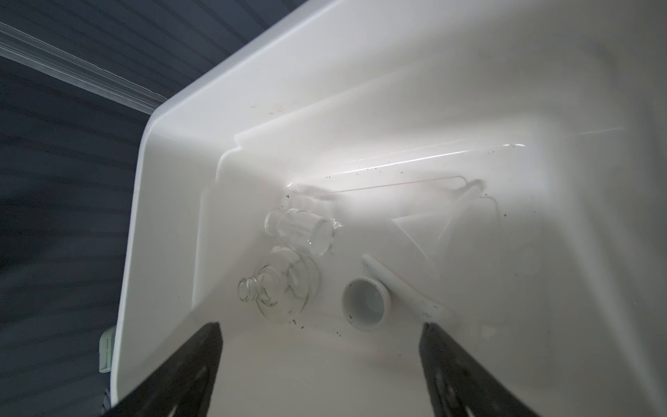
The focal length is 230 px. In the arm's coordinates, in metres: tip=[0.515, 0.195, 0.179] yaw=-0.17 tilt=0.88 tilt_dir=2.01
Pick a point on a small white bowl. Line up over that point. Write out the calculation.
Small white bowl: pixel (367, 299)
Spot straight below the gripper: (412, 290)
Gap right in the picture ≈ -0.034 m
Gap up in the picture ≈ -0.006 m
Picture right, in the arm's axes = (cos(yaw), sin(yaw)) = (cos(-0.17), sin(-0.17)) = (0.986, -0.169)
Picture up, in the arm's axes = (-sin(yaw), cos(yaw)) = (0.169, 0.986)
Move = gap right × picture right + gap up × picture up = -0.034 × (0.986, -0.169) + (-0.006) × (0.169, 0.986) = (-0.035, 0.000) m
Target = tip + move = (0.515, 0.195) + (-0.035, 0.000) = (0.480, 0.195) m
Length of the move = √((-0.035)² + 0.000²) = 0.035 m
Lined up before moving (within 0.02 m)? 0.035 ≥ 0.02, so no
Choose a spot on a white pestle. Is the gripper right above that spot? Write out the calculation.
White pestle: pixel (434, 313)
Spot straight below the gripper: (412, 290)
Gap right in the picture ≈ 0.017 m
Gap up in the picture ≈ -0.017 m
Picture right, in the arm's axes = (cos(yaw), sin(yaw)) = (cos(-0.17), sin(-0.17)) = (0.986, -0.169)
Picture up, in the arm's axes = (-sin(yaw), cos(yaw)) = (0.169, 0.986)
Move = gap right × picture right + gap up × picture up = 0.017 × (0.986, -0.169) + (-0.017) × (0.169, 0.986) = (0.014, -0.020) m
Target = tip + move = (0.515, 0.195) + (0.014, -0.020) = (0.529, 0.175) m
Length of the move = √(0.014² + (-0.020)²) = 0.024 m
Lined up (within 0.02 m)? 0.024 ≥ 0.02, so no
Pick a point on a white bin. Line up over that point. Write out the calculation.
White bin: pixel (380, 103)
Spot straight below the gripper: (412, 290)
Gap right in the picture ≈ 0.013 m, after correcting for the viewing angle (in raw pixels, the point is left of the landing spot)
Gap up in the picture ≈ 0.127 m
Picture right, in the arm's axes = (cos(yaw), sin(yaw)) = (cos(-0.17), sin(-0.17)) = (0.986, -0.169)
Picture up, in the arm's axes = (-sin(yaw), cos(yaw)) = (0.169, 0.986)
Move = gap right × picture right + gap up × picture up = 0.013 × (0.986, -0.169) + 0.127 × (0.169, 0.986) = (0.034, 0.123) m
Target = tip + move = (0.515, 0.195) + (0.034, 0.123) = (0.549, 0.318) m
Length of the move = √(0.034² + 0.123²) = 0.128 m
Lined up before moving (within 0.02 m)? 0.128 ≥ 0.02, so no
